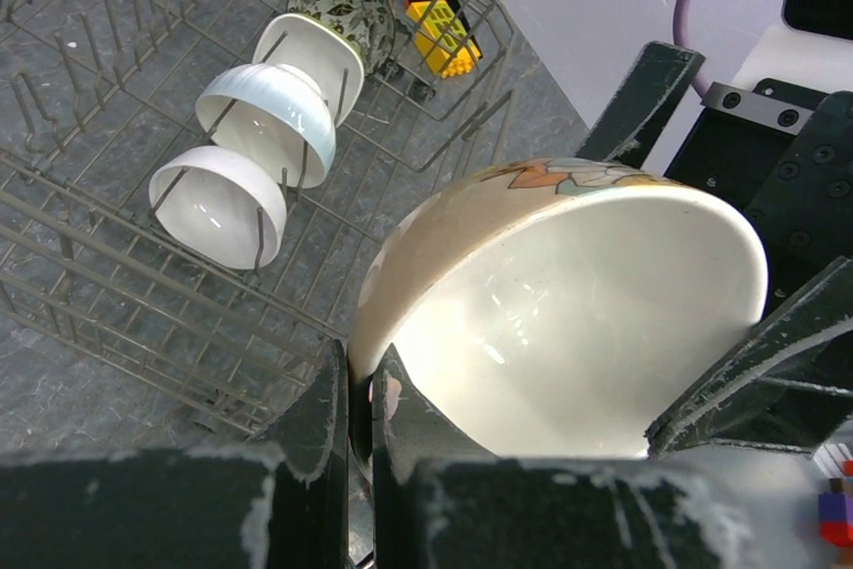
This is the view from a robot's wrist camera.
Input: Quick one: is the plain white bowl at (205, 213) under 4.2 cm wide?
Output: nope
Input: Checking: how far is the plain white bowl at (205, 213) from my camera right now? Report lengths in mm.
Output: about 443 mm
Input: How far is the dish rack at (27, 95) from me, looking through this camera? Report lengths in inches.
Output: about 17.9 in
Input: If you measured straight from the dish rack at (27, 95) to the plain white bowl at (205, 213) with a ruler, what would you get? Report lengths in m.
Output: about 0.198 m
